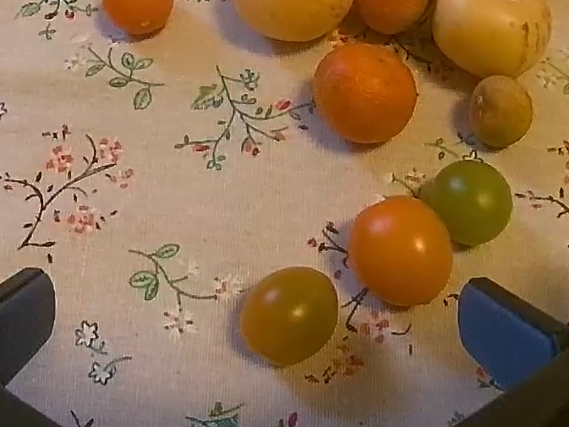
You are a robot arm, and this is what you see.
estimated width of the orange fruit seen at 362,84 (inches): 1.5
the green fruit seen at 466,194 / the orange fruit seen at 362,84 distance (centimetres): 5.3
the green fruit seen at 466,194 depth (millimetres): 203
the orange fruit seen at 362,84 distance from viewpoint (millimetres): 219
